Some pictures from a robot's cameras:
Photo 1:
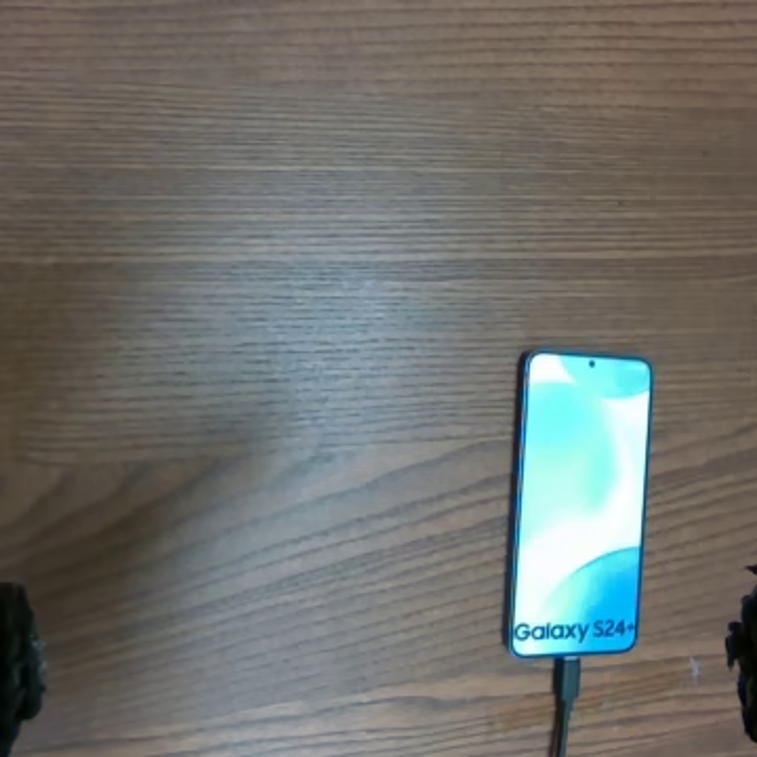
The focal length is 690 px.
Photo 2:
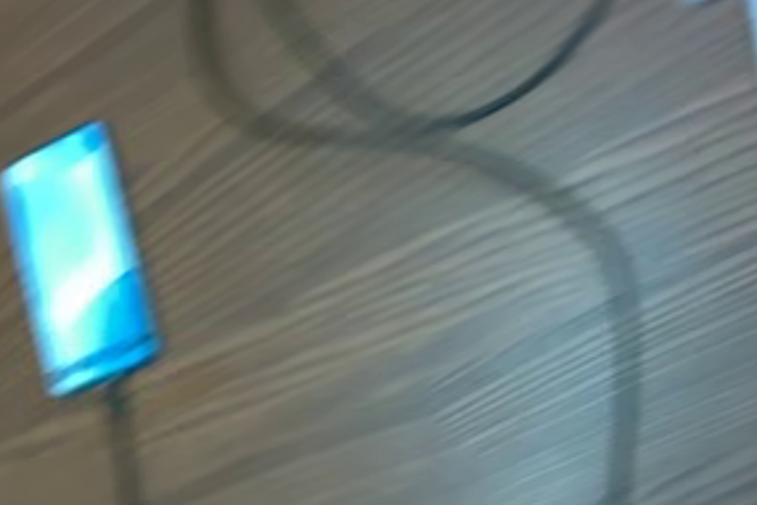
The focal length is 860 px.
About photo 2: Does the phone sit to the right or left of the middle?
left
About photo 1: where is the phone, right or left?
right
